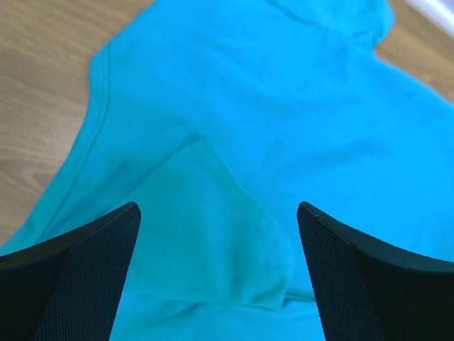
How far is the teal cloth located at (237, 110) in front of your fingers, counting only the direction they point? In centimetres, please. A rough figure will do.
about 12 cm
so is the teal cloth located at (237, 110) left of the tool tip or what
no
